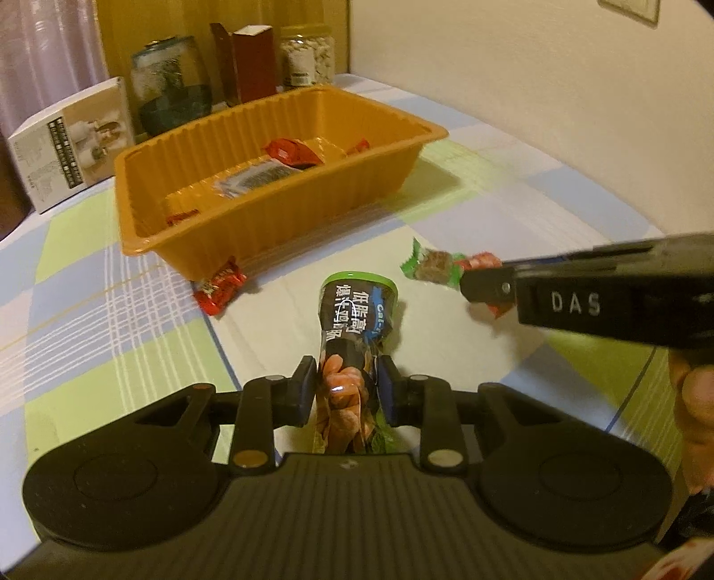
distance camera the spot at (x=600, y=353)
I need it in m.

approx. 0.182 m

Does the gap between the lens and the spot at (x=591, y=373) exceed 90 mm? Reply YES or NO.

YES

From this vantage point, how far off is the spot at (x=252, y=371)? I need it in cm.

approx. 18.7 cm

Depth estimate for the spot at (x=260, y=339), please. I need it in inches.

approx. 8.0 in

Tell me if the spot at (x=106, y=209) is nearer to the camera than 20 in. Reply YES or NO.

YES

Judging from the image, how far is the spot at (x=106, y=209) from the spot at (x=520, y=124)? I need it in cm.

approx. 57.6 cm

